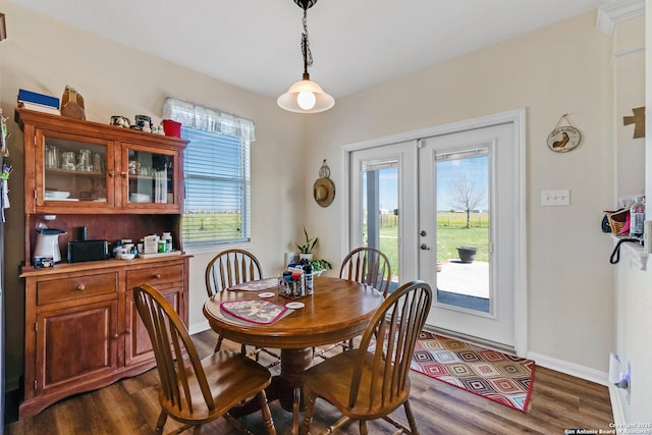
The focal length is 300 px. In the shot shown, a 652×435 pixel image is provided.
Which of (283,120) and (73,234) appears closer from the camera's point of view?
(73,234)

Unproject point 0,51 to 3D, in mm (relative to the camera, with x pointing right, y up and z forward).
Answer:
(-2212, 1128, 2051)

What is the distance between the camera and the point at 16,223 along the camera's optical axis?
83.7 inches

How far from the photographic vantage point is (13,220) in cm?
211

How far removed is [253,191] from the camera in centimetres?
358

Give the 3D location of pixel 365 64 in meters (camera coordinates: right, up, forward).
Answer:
(0.39, 1.50, 2.96)

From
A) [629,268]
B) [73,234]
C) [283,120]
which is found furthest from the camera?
[283,120]

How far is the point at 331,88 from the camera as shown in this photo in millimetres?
3486

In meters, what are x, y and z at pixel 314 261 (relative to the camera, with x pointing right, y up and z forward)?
(-0.15, -0.57, 3.95)

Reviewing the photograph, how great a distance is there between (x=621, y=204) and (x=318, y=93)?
2022 mm

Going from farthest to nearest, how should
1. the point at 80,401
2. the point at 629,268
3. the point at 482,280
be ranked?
the point at 482,280 > the point at 80,401 > the point at 629,268

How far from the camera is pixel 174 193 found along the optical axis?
8.54 feet

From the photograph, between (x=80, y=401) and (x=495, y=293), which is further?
(x=495, y=293)

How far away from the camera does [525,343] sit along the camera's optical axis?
2477mm

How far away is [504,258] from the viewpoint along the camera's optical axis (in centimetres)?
266

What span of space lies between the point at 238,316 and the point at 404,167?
2.41 m

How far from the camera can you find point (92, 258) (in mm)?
2191

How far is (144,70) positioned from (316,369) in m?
2.89

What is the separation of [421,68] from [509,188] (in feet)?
4.83

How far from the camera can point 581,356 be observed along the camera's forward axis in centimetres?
223

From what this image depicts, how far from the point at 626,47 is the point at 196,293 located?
3.93 meters

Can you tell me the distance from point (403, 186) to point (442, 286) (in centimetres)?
111
